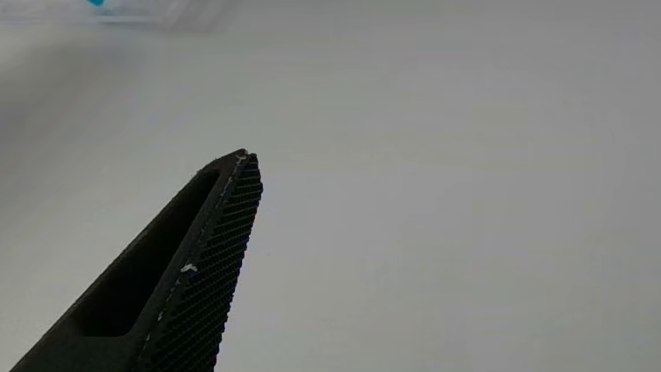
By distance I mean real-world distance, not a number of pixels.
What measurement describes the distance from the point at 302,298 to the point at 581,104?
0.240 metres

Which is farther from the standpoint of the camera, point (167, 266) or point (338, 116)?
point (338, 116)

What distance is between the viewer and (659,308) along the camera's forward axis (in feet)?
0.836

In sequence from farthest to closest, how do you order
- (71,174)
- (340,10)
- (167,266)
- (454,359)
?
(340,10) > (71,174) > (454,359) > (167,266)

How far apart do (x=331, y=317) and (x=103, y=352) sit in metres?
0.207

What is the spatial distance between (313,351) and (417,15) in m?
0.338

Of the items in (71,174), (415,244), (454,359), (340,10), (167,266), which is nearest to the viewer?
(167,266)

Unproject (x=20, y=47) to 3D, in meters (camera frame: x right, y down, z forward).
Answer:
(-0.249, -0.113, 0.506)

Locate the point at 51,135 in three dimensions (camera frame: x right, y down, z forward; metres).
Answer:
(-0.182, -0.033, 0.409)

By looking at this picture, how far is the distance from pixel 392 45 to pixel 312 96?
9.2 cm

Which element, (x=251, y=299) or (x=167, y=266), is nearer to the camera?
(x=167, y=266)

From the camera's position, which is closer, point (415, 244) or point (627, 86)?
point (415, 244)

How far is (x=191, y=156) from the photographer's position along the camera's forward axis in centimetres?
37.9

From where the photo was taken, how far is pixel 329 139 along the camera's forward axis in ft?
1.247

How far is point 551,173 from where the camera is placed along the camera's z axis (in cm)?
33.3

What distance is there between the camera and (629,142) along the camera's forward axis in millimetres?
345

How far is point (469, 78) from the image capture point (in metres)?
0.418

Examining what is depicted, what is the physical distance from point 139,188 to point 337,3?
268 mm

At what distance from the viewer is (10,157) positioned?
0.395 m

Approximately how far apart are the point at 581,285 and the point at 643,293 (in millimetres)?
30

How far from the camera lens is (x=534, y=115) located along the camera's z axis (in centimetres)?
37.6

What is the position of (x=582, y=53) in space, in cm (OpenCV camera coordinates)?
(20.1, -10.6, 43.0)

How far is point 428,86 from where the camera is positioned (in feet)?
1.363
